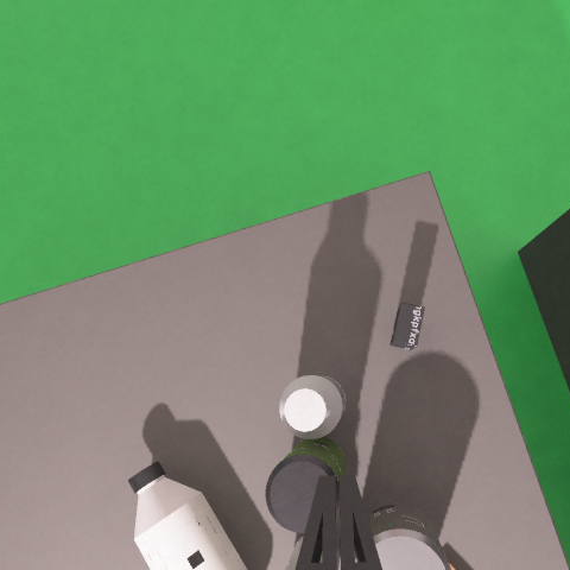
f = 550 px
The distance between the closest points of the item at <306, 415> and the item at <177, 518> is 4 in.
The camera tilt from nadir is 13°.
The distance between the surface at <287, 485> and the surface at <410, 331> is 6 in.
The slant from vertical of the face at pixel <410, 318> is 90°.
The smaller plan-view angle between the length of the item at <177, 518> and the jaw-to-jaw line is 57°.
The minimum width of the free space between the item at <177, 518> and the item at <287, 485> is 3 in.
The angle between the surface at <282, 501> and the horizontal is 0°.
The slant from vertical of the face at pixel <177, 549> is 79°.
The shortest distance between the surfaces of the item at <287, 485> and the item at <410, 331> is 4 in.
